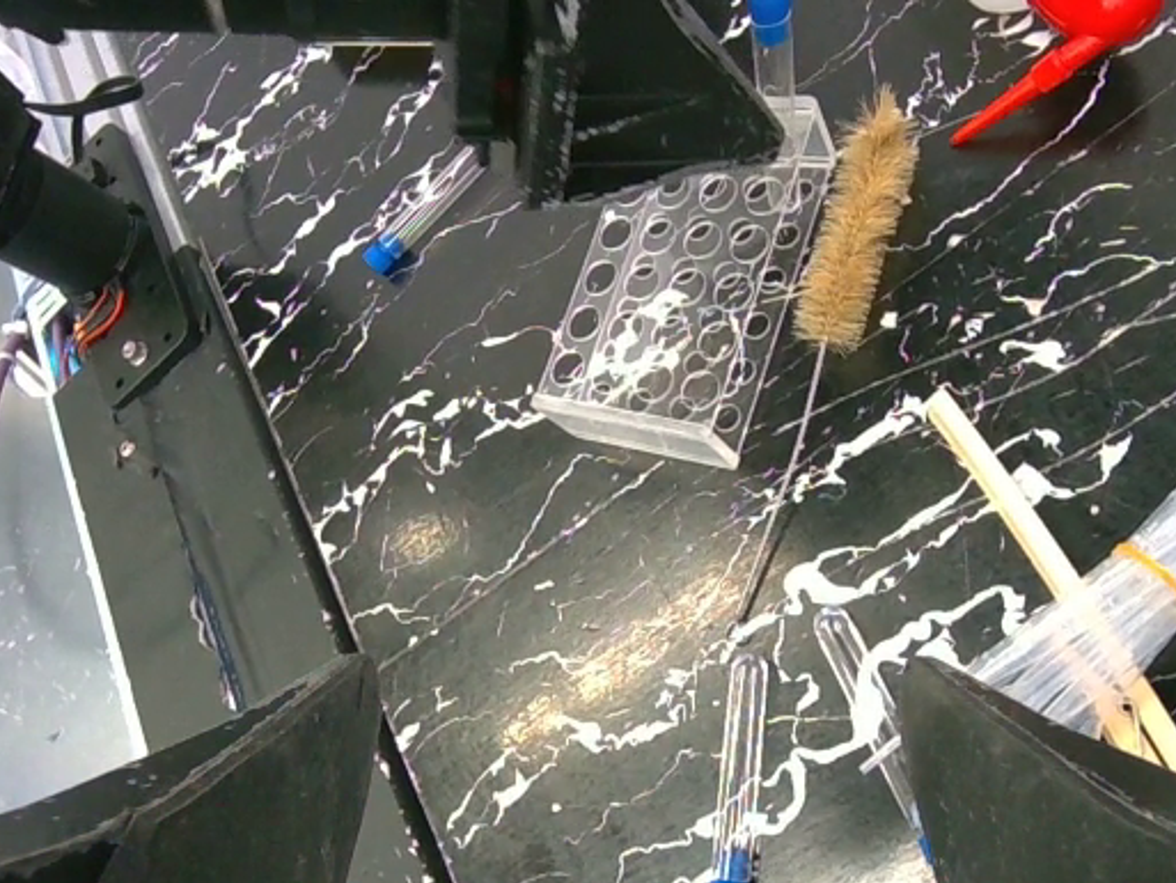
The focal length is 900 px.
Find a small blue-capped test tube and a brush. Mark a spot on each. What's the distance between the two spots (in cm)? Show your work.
Small blue-capped test tube: at (737, 831), depth ~ 30.6 cm
Brush: at (879, 150), depth ~ 32.2 cm
Gap across the image ~ 24.6 cm
Depth gap = 32.2 - 30.6 = 1.6 cm
Total distance = sqrt(gap across the image**2 + depth gap**2) = sqrt(24.6**2 + 1.6**2) = 24.7 cm
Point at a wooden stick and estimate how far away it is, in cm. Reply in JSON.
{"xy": [1067, 579], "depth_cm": 27.0}
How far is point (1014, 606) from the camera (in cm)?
28.6
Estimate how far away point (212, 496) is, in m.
0.45
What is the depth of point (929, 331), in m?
0.32
